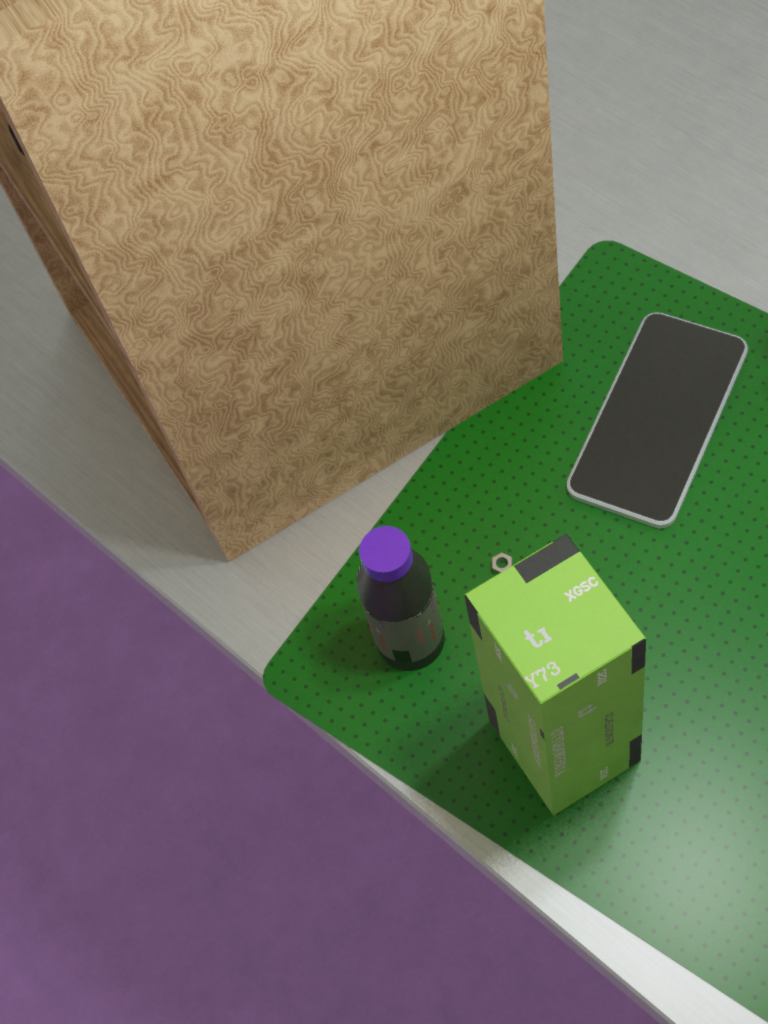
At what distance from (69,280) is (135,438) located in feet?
0.413

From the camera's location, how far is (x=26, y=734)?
5.989 feet

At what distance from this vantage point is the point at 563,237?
1.172 metres

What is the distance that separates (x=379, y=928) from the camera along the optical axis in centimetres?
166.9

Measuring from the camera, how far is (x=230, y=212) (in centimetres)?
81.3

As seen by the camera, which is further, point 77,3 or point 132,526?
point 132,526

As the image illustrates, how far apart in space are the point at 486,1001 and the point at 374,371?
0.865 meters

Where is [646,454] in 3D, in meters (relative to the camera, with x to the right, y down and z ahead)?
(0.178, -0.039, 1.068)

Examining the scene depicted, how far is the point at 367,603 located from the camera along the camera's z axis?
0.948 meters

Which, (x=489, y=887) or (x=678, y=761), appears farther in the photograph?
(x=489, y=887)

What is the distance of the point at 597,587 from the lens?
82.6cm

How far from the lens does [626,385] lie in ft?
3.592

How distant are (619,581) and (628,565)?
1.3cm

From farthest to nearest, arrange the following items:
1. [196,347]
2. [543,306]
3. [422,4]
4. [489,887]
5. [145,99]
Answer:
[489,887], [543,306], [196,347], [422,4], [145,99]

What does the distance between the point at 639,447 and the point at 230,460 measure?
28.2 centimetres

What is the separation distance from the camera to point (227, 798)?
1.758 metres

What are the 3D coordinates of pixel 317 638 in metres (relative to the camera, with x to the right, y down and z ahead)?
(-0.044, 0.084, 1.045)
